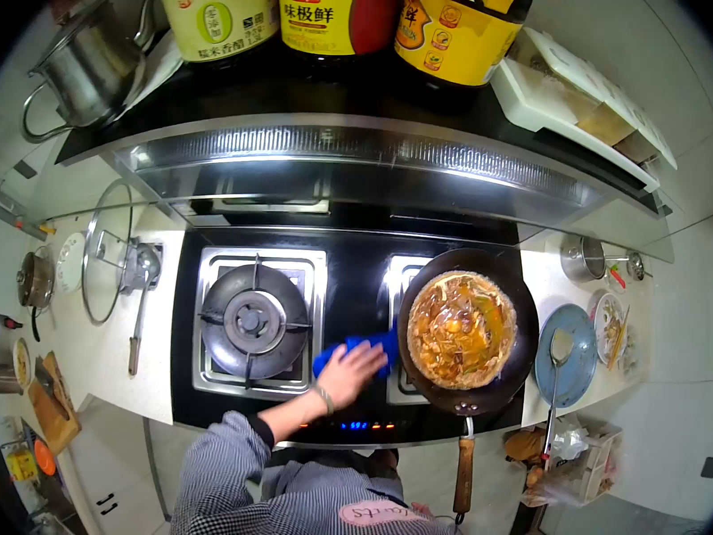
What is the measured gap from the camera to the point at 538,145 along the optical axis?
210 mm

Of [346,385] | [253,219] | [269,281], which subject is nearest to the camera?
[346,385]

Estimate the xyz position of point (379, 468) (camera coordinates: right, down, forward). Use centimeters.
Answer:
(6.3, 58.6, 64.3)

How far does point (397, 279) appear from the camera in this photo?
615mm

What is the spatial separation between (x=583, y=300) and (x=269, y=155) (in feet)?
3.085

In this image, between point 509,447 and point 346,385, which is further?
point 509,447

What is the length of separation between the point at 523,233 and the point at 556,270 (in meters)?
0.166

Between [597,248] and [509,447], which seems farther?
[509,447]

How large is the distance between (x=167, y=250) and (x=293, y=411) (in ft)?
1.645

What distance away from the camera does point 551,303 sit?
2.092 feet

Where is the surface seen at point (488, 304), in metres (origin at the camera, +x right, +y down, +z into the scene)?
(0.288, 0.079, 0.548)

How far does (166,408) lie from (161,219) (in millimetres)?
484

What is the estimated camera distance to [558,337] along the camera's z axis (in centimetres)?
60.1

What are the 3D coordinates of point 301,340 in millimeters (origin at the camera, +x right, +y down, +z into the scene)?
(-113, 150, 545)

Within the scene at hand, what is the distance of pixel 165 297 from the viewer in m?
0.554

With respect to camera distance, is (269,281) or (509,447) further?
(509,447)

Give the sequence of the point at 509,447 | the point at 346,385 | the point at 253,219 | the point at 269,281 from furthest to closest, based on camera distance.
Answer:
the point at 509,447, the point at 253,219, the point at 269,281, the point at 346,385

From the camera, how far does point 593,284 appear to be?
666mm

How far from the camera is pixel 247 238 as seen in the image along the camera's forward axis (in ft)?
2.182

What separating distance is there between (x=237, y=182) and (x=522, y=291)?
0.734 meters

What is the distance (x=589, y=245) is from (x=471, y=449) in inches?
24.94

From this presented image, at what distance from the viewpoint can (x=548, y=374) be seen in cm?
56.8

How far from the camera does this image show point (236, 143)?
1.138ft
